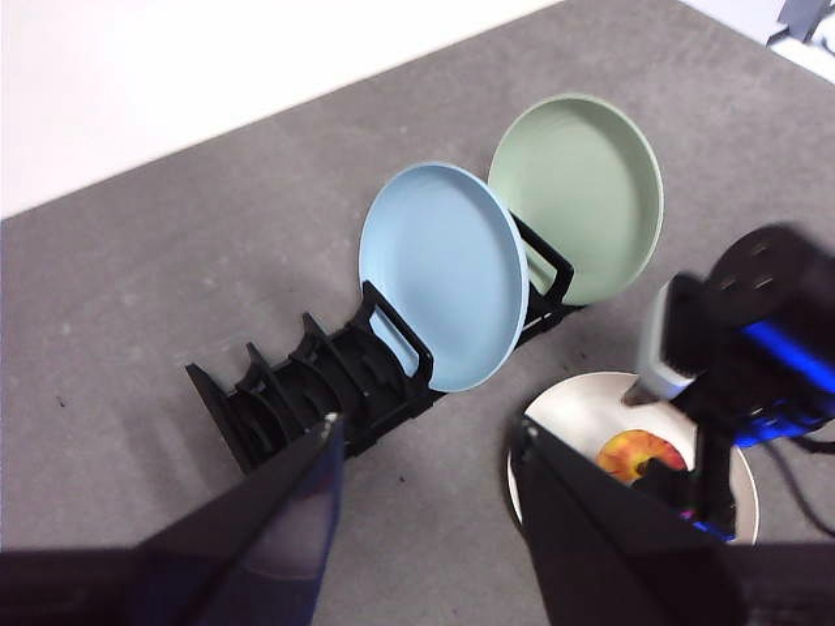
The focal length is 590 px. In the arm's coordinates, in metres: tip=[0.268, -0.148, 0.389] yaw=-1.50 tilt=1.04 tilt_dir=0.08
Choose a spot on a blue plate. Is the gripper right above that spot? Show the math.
Blue plate: at (444, 277)
Going straight down, the gripper lands: below the picture
Offset right in the picture ≈ 0.011 m
Offset up in the picture ≈ 0.305 m
Picture right, in the arm's axes = (cos(yaw), sin(yaw)) = (cos(-1.50), sin(-1.50)) = (0.071, -0.997)
Picture up, in the arm's axes = (-sin(yaw), cos(yaw)) = (0.997, 0.071)
Move = offset right * picture right + offset up * picture up = 0.011 * (0.071, -0.997) + 0.305 * (0.997, 0.071) = (0.305, 0.011) m
New position = tip + move = (0.268, -0.148) + (0.305, 0.011) = (0.573, -0.137) m
Distance to move = sqrt(0.305^2 + 0.011^2) = 0.305 m
Lined up (within 0.02 m)? 0.305 >= 0.02, so no
